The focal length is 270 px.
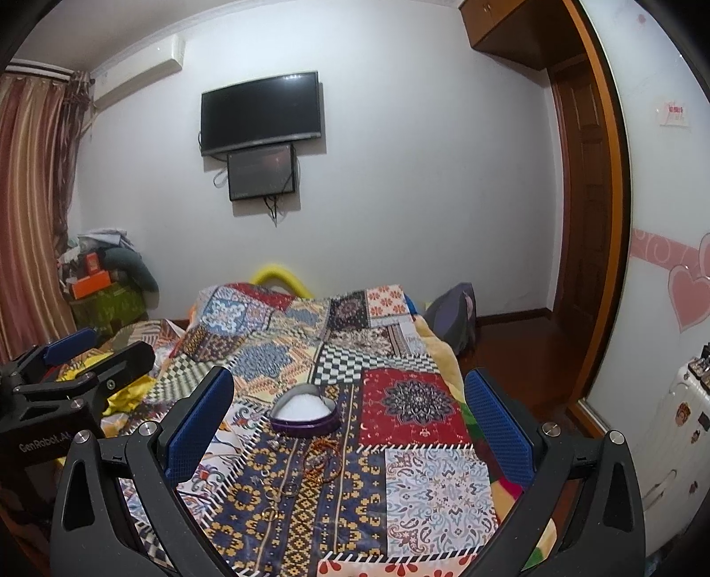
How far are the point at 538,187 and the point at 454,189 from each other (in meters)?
0.711

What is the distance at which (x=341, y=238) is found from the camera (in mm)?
1562

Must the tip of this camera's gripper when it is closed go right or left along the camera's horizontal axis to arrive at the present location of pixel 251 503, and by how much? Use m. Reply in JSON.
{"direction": "left", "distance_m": 0.109}

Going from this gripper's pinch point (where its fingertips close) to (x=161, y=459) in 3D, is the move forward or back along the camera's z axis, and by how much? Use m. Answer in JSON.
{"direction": "back", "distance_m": 0.073}

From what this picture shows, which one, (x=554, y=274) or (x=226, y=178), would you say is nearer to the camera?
(x=226, y=178)

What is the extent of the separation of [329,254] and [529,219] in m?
1.404

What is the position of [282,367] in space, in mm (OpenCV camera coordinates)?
(-124, 142, 507)

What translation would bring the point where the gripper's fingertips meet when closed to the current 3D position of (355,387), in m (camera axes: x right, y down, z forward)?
(0.015, 0.124, 0.323)

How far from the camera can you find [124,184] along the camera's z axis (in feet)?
4.365

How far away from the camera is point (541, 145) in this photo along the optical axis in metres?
1.378

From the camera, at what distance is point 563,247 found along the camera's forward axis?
152.1 centimetres

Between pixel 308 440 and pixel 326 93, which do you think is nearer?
pixel 308 440

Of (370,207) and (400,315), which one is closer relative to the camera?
(400,315)

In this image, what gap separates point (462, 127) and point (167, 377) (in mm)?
1868

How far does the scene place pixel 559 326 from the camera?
1.623 meters

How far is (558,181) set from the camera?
4.687ft

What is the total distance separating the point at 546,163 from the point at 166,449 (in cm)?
225.7

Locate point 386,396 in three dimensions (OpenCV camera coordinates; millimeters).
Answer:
(65, 166, 421)

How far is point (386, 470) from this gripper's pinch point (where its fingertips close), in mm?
229

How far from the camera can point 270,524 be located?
20.4 cm

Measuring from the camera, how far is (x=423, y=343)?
667 mm

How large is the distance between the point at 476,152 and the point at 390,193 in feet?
2.107

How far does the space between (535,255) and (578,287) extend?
0.411 m

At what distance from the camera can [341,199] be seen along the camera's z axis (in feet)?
4.889

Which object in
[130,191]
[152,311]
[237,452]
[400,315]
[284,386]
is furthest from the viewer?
[152,311]

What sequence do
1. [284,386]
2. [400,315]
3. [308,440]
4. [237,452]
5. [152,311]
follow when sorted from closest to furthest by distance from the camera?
[237,452] → [308,440] → [284,386] → [400,315] → [152,311]

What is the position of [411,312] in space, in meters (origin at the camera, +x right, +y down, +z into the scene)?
(0.210, 0.061, 0.865)
